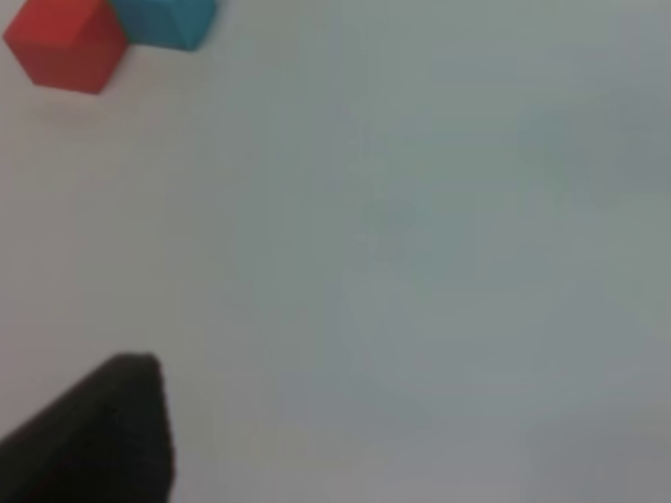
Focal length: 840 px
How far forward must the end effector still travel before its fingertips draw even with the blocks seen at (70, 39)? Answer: 33.1 cm.
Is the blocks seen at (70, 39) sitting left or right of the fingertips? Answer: Left.
